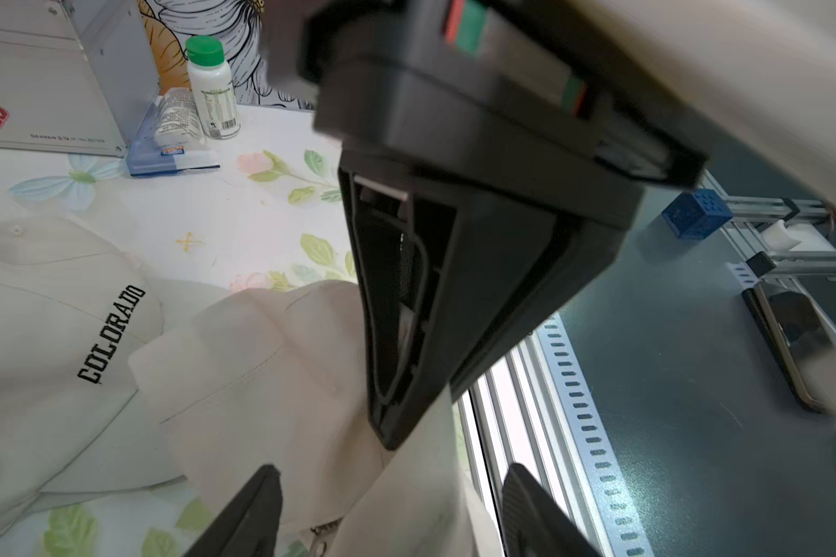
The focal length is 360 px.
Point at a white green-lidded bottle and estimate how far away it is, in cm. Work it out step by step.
Location: (209, 69)
Edge pixels: (192, 90), (231, 82)
Span in the image = √((231 - 192)² + (90 - 82)²) = 40 px
True span ≈ 4.8 cm
Distance from the camera = focal length × true span / span in the image = 360 × 4.8 / 40 = 43.2 cm
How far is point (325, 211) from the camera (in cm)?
46.4
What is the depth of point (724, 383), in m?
0.43
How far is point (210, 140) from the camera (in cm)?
48.9
